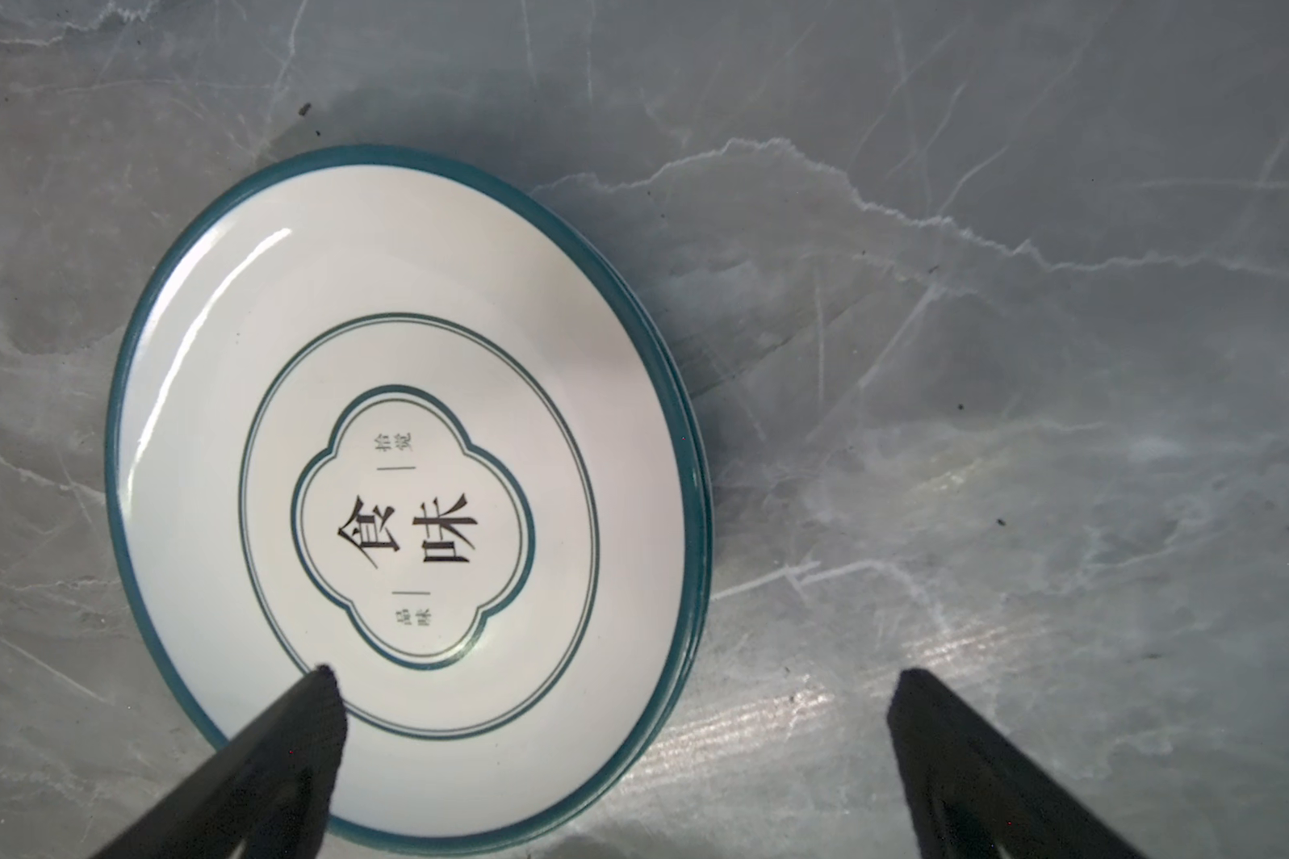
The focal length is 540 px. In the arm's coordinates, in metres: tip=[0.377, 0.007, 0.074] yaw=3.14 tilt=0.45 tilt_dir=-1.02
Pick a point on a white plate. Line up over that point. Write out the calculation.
White plate: at (406, 387)
Going straight down, the gripper lands at: (656, 600)
Gap right in the image ≈ -0.073 m
Gap up in the image ≈ 0.045 m
Image right, in the arm's axes = (cos(yaw), sin(yaw)) = (cos(3.14), sin(3.14)) = (-1.000, 0.002)
Image up, in the arm's axes = (-sin(yaw), cos(yaw)) = (-0.002, -1.000)
Move = gap right * image right + gap up * image up = -0.073 * (-1.000, 0.002) + 0.045 * (-0.002, -1.000) = (0.073, -0.045) m
Target = tip + move = (0.377, 0.007) + (0.073, -0.045) = (0.450, -0.038) m
Distance to move = sqrt(0.073^2 + (-0.045)^2) = 0.086 m
Lined up already (within 0.02 m)? 0.086 >= 0.02, so no
